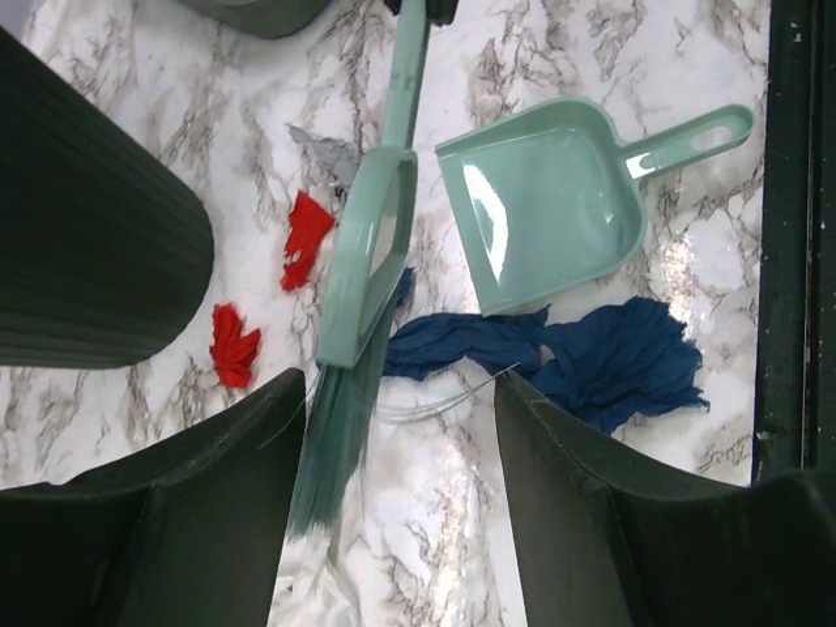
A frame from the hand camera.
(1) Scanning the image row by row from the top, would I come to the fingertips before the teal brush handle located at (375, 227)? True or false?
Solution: False.
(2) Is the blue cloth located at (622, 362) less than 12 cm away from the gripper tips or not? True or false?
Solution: False.
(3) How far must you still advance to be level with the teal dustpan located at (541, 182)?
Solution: I'd say 24.6 cm.
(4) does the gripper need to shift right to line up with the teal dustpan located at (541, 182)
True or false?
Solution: True.
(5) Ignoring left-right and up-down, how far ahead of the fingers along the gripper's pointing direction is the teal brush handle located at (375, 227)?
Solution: Roughly 1.7 cm ahead of the tips.
